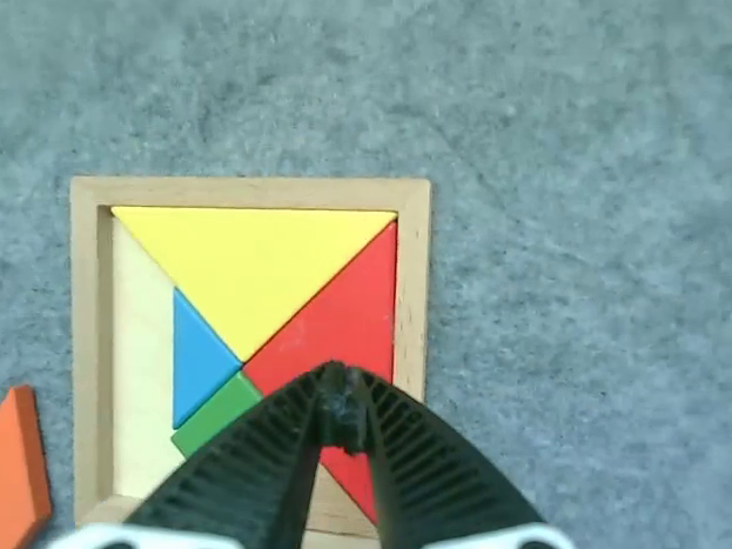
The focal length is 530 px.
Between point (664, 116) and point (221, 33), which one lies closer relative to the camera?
point (664, 116)

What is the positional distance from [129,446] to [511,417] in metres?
0.13

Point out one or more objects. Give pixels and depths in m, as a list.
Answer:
- bare wooden strip (133,349): 0.187 m
- red triangle (349,319): 0.162 m

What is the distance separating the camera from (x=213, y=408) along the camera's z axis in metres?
0.17

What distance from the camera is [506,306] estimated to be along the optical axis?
6.33 inches

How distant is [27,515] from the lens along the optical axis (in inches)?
7.51

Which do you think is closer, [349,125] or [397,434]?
[397,434]

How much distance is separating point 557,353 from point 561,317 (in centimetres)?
1.1

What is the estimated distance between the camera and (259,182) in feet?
0.55

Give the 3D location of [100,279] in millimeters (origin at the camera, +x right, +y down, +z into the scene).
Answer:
(-90, 2, 184)

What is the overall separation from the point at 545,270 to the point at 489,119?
49 mm

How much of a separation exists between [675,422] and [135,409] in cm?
17.3

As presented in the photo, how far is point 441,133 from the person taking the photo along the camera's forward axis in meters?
0.16

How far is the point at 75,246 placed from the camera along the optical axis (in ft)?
0.60

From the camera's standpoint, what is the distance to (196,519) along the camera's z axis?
80mm

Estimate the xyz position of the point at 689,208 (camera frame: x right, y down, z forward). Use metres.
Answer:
(0.092, -0.019, 0.149)

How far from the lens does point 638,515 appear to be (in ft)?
0.51

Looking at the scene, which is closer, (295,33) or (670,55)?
(670,55)
